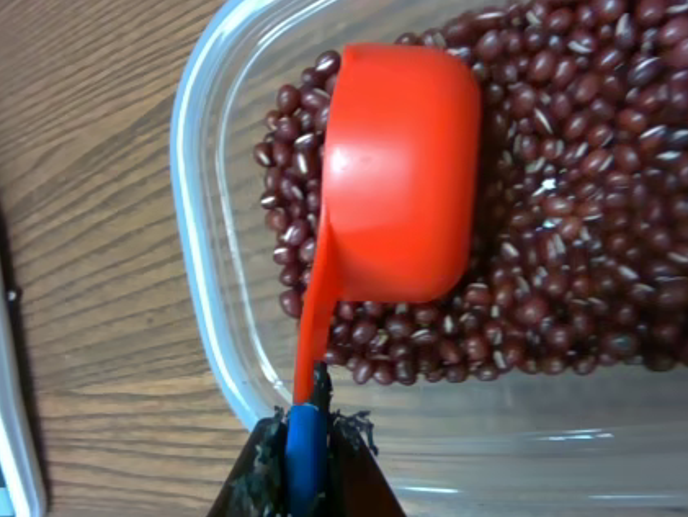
Input: How far is it from the spot at pixel <61, 247> over to the spot at pixel <216, 40>?
(A) 18 cm (B) 55 cm (C) 10 cm (D) 32 cm
Output: A
Input: How far is it from the spot at pixel <123, 246> over to the spot at pixel <559, 2>?
(A) 19 cm (B) 28 cm (C) 40 cm
Output: A
Input: How far is it from the spot at pixel <30, 383> over to the spot at pixel <603, 244>?
(A) 27 cm (B) 44 cm
Output: A
Input: What's the depth to the spot at pixel <603, 244>?
(A) 126 cm (B) 59 cm (C) 13 cm (D) 27 cm
Output: C
Input: Compute the depth of the spot at pixel <123, 246> in camera coordinates.
(A) 36 cm (B) 24 cm
Output: B
Input: Is the distance from the camera to the spot at pixel <559, 2> greater than the distance to the spot at pixel <486, 494>?
(A) Yes (B) No
Output: B
Input: Give me the depth of the spot at pixel <61, 247>.
(A) 102 cm (B) 25 cm (C) 51 cm
Output: B
Input: Given the spot at pixel <216, 40> and the spot at pixel <30, 383>, return the one farther from the camera.
(A) the spot at pixel <216, 40> (B) the spot at pixel <30, 383>
Output: B
